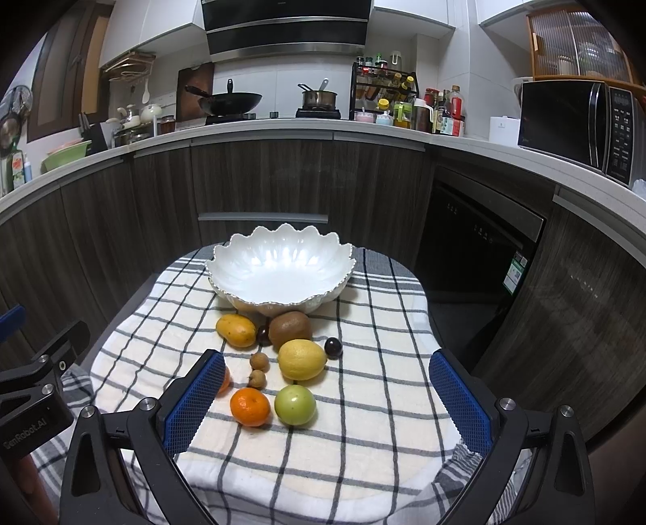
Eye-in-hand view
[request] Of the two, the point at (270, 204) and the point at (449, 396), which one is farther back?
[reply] the point at (270, 204)
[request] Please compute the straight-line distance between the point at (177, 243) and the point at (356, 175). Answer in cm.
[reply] roughly 89 cm
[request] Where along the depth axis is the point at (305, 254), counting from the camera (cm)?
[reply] roughly 56 cm
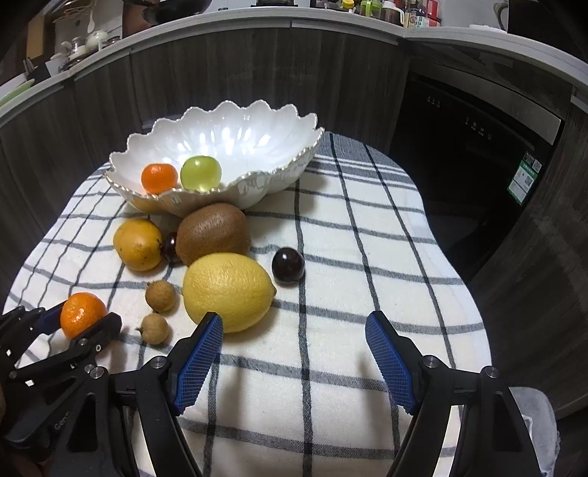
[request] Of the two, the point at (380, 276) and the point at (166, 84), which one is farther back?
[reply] the point at (166, 84)
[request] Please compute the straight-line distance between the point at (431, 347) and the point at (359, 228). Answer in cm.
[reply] roughly 14 cm
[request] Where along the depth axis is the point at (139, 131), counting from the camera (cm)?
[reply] roughly 73 cm
